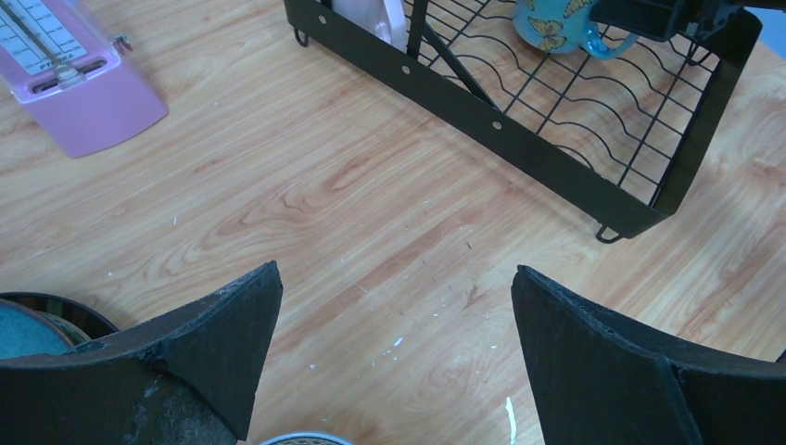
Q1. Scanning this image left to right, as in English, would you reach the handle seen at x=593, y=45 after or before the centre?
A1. after

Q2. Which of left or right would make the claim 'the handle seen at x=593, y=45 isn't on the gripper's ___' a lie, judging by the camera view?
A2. right

